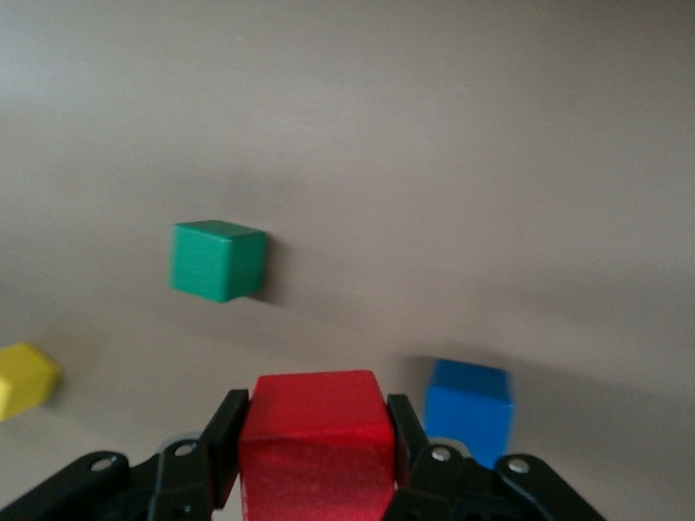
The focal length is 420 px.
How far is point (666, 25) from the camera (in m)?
0.233
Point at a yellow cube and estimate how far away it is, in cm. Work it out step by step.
Location: (27, 373)
Edge pixels: (29, 344), (29, 407)
Span in pixels = 407 − 344 = 63 px
Physical span ≈ 6.5 cm
Depth = focal length × physical span ÷ span in pixels = 420 × 6.5 ÷ 63 = 43.3 cm
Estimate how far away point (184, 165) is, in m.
0.350
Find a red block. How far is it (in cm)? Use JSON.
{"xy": [317, 449], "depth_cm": 13.9}
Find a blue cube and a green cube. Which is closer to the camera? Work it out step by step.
Blue cube: pixel (469, 407), depth ≈ 25.1 cm
Green cube: pixel (218, 255), depth ≈ 29.2 cm
Compare the depths: 25.1 < 29.2
Answer: blue cube
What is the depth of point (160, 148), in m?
0.355
